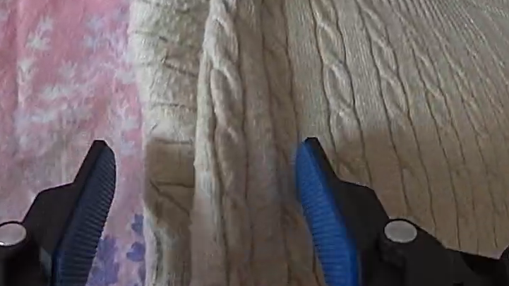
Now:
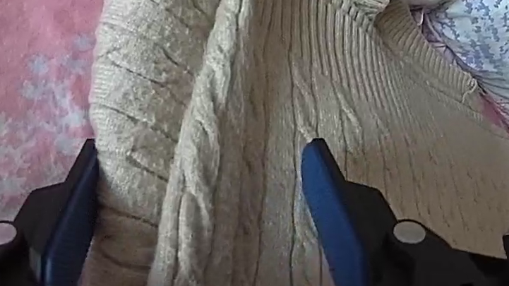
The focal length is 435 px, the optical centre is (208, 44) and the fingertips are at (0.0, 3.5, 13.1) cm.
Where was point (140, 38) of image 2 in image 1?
out of view
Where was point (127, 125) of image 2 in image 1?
[160, 44]
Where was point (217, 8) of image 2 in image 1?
out of view
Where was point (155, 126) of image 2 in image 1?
[182, 43]
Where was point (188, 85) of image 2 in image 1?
[206, 8]
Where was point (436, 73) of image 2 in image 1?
out of view
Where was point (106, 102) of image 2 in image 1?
[141, 28]
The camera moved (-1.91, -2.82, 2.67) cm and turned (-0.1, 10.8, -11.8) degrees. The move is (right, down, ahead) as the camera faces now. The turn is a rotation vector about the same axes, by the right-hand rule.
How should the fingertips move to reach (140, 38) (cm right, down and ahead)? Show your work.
In image 1: out of view, so can't triangulate
Depth ≈ 12.9 cm
Right of the camera = (x - centre x) * depth / focal length = (140 - 208) * 12.9 / 435 = -2.0 cm
Down from the camera = (y - centre y) * depth / focal length = (38 - 44) * 12.9 / 435 = -0.2 cm
From the fingertips = (right, down, depth) - fingertips = (-2.0, -0.2, 12.9) - (0.0, 3.5, 13.1) = (-2.0, -3.7, -0.2) cm
Between the fingers? no
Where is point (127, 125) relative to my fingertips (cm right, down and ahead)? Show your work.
In image 1: (160, 44)
Lens distortion: small
Without the rotation = (160, 44) rotated by (0.1, -10.8, 11.8) degrees = (76, 24)
Shift in y = 24 - 125 = -101 px
Pixels from centre = 24 - 44 = -20 px
Depth = (focal length * move down - pixels from centre * move ahead) / shift = (435 * (-2.82) - (-20) * 2.67) / (-101) = (-1226.7 - (-53.4)) / (-101) = -1173.3 / (-101) = 11.6 cm
Right of the camera = (x - centre x) * depth / focal length = (127 - 208) * 11.6 / 435 = -2.2 cm
Down from the camera = (y - centre y) * depth / focal length = (125 - 44) * 11.6 / 435 = 2.2 cm
From the fingertips = (right, down, depth) - fingertips = (-2.2, 2.2, 11.6) - (0.0, 3.5, 13.1) = (-2.2, -1.3, -1.5) cm
Between the fingers? maybe
